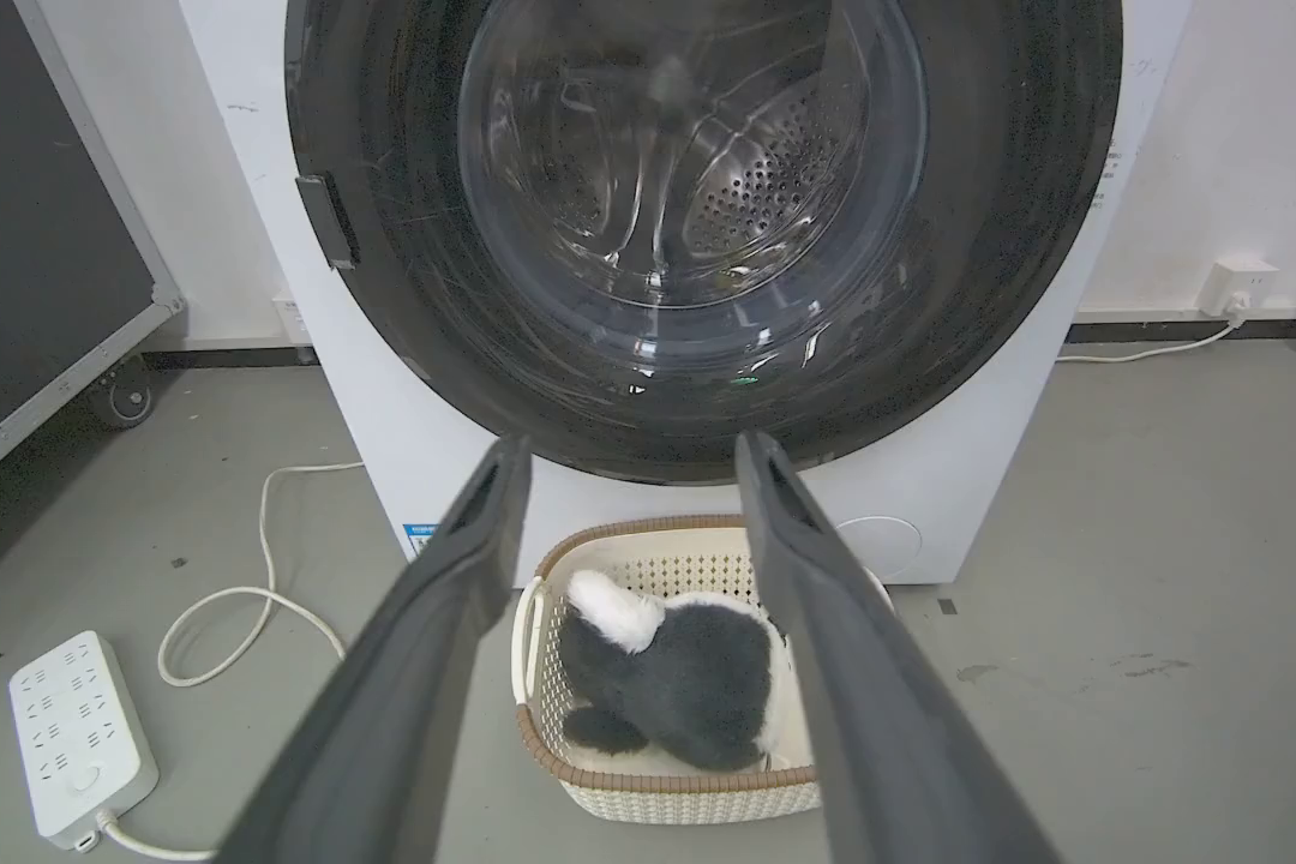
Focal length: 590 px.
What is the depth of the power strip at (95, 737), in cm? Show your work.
Real size ≈ 11.3 cm
Endpoints: (24, 764), (136, 722)
Size in pixels = sqrt((136 - 24)^2 + (764 - 722)^2) = 120 px
Distance from the camera = focal length * real size / size in pixels = 590 * 11.3 / 120 = 55.6 cm
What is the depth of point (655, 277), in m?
0.475
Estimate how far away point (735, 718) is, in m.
0.472
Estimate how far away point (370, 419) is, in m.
0.518
